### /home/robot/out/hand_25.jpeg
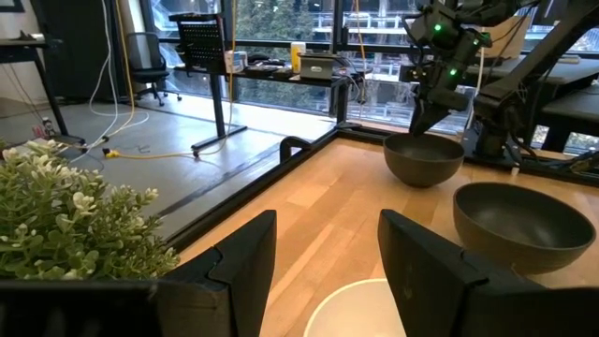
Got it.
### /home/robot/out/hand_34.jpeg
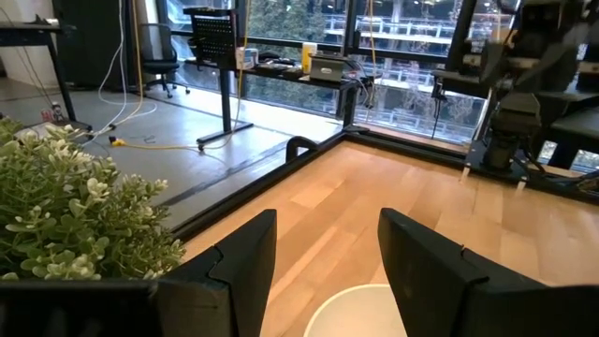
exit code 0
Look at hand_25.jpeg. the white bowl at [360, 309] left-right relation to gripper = Right.
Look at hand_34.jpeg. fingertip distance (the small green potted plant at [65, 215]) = 0.16 m.
